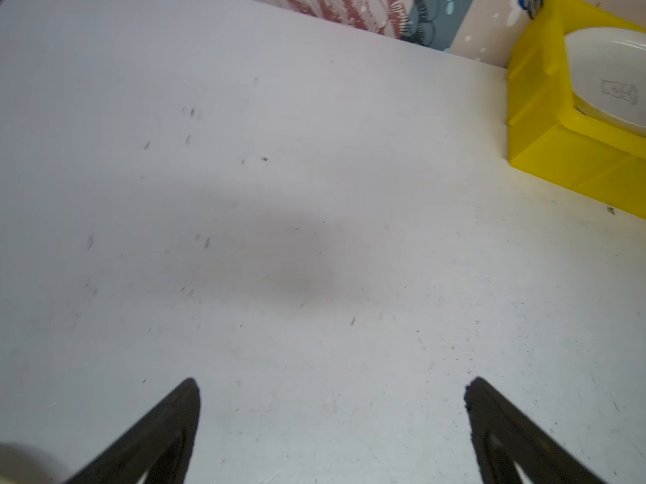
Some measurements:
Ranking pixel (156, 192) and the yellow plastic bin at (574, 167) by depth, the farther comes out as the yellow plastic bin at (574, 167).
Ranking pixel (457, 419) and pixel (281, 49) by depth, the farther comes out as pixel (281, 49).
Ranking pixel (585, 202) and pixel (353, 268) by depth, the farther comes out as pixel (585, 202).
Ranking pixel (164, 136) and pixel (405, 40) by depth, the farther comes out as pixel (405, 40).
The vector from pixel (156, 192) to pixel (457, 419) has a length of 35.5 cm.
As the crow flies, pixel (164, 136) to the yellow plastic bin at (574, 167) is 50.3 cm.
